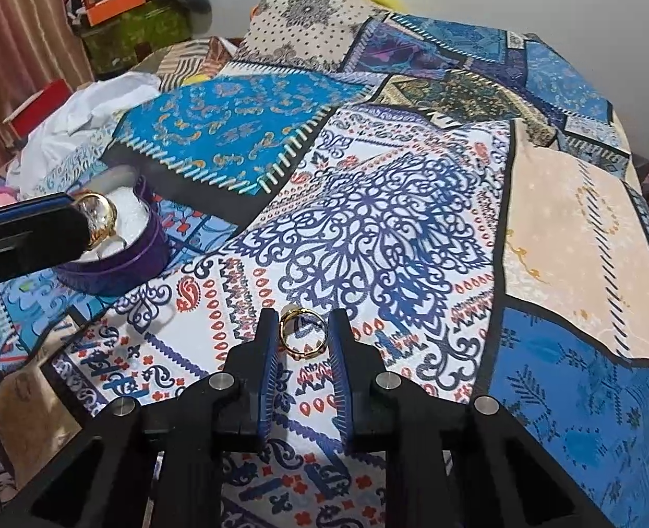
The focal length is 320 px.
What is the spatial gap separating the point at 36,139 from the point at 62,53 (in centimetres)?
105.9

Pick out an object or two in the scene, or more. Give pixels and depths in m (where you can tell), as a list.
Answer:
- gold ring (303, 334)
- patterned bedspread (413, 219): 0.155 m
- gold earring (100, 216): 0.188 m

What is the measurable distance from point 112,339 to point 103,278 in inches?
2.36

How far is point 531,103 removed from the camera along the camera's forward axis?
0.392m

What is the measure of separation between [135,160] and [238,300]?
20.4 centimetres

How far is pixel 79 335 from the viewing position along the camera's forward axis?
12.2 cm

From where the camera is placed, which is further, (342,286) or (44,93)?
(44,93)

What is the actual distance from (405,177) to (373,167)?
1.79 inches

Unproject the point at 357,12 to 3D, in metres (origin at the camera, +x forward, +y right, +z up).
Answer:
(0.480, 0.074, 0.477)

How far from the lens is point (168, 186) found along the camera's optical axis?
9.44 inches

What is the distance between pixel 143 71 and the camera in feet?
2.730

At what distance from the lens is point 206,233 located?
20.8 centimetres

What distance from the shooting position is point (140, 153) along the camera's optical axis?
0.821ft

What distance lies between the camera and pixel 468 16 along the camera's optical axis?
94.2cm

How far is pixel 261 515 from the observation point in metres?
0.076

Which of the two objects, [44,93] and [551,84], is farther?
[44,93]

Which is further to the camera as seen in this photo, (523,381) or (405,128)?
(405,128)

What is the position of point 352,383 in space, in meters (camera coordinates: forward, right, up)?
(0.081, 0.008, -0.032)
